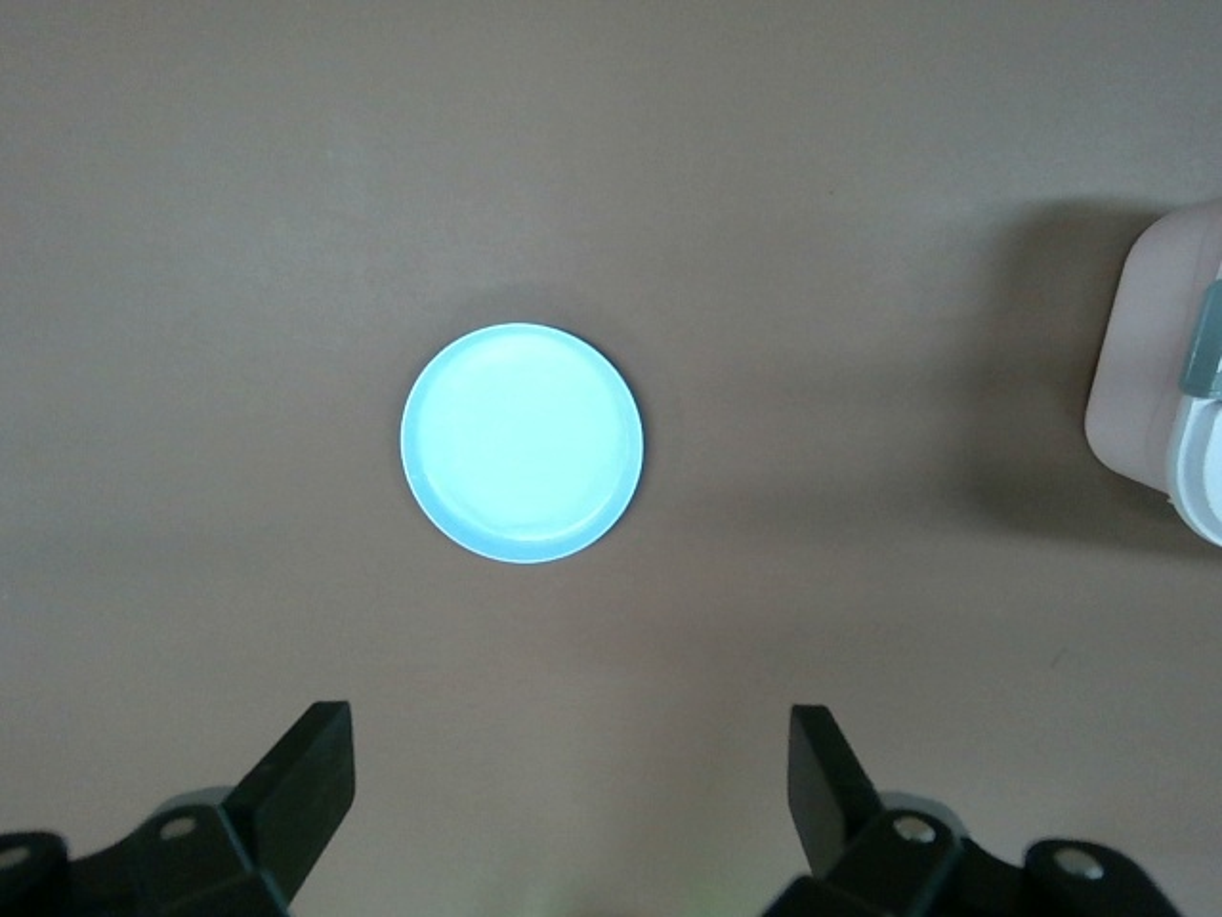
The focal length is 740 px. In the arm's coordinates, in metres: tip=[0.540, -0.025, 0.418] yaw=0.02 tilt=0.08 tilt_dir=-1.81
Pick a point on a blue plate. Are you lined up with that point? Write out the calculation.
Blue plate: pixel (524, 440)
Spot straight below the gripper: (615, 456)
Gap right in the image ~ -0.072 m
Gap up in the image ~ 0.012 m
Image right, in the arm's axes = (cos(yaw), sin(yaw)) = (cos(0.02), sin(0.02)) = (1.000, 0.020)
Image up, in the arm's axes = (-sin(yaw), cos(yaw)) = (-0.020, 1.000)
Move = gap right * image right + gap up * image up = -0.072 * (1.000, 0.020) + 0.012 * (-0.020, 1.000) = (-0.072, 0.011) m
New position = tip + move = (0.540, -0.025) + (-0.072, 0.011) = (0.468, -0.014) m
Distance to move = sqrt((-0.072)**2 + 0.011**2) = 0.073 m
Lined up (within 0.02 m)? 0.073 >= 0.02, so no
